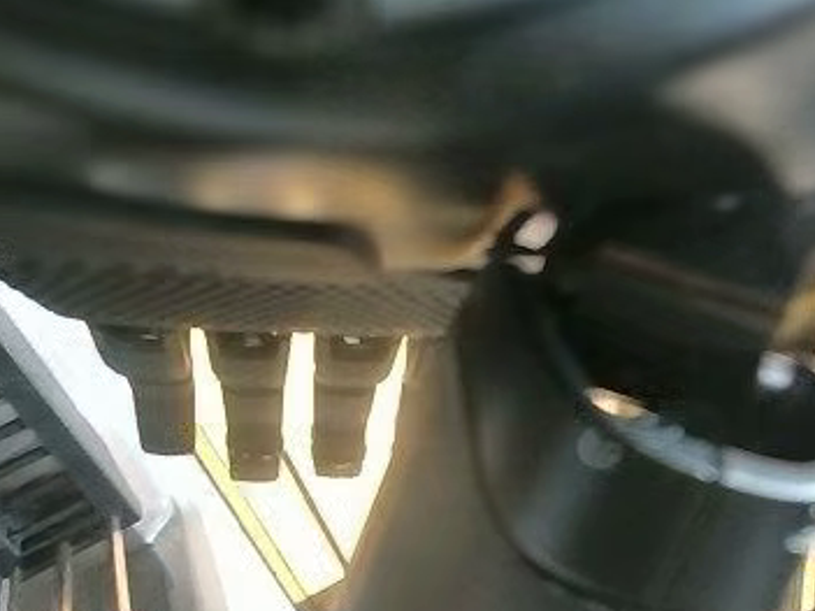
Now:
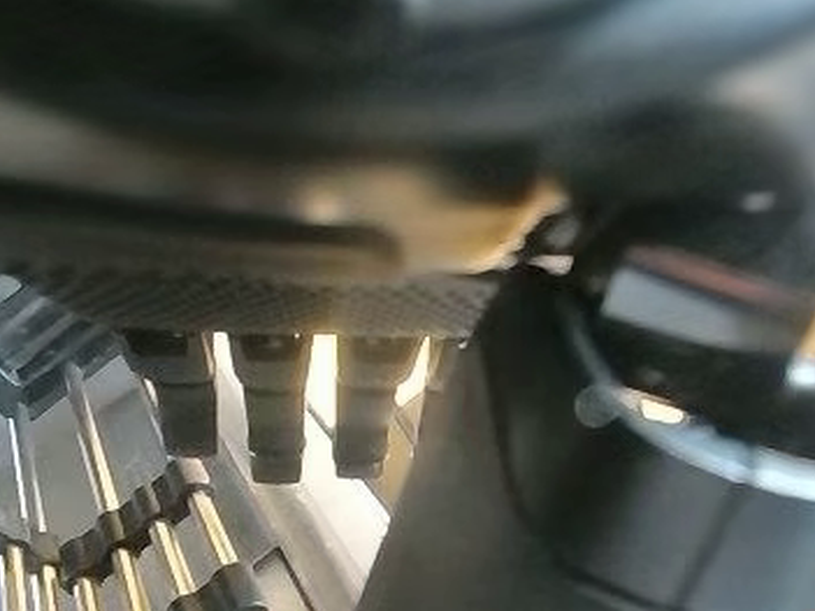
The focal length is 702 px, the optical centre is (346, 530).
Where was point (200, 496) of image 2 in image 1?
out of view
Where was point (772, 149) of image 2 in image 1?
on the gripper
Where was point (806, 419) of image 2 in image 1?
on the gripper
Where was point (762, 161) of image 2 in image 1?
on the gripper
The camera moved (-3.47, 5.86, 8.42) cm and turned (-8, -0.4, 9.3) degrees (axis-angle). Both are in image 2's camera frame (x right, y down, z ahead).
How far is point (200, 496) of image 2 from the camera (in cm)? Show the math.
Match in image 1: out of view, so can't triangulate
Estimated depth ≈ 25.1 cm
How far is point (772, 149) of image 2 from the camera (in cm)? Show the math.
Match in image 1: it moves with the camera, so can't triangulate
Estimated depth ≈ 4.7 cm
